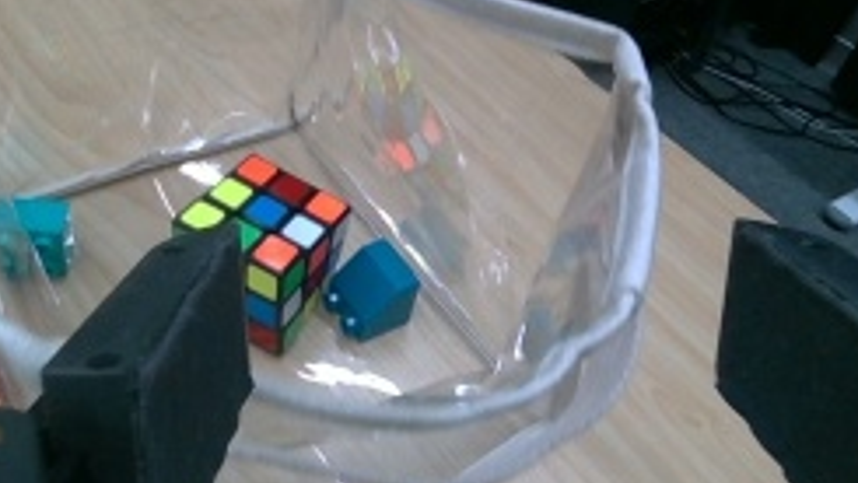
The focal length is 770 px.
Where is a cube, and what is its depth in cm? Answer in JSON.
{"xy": [288, 215], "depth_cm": 33.3}
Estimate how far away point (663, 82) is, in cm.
192.7
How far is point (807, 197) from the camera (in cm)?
169.7
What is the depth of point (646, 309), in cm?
42.2
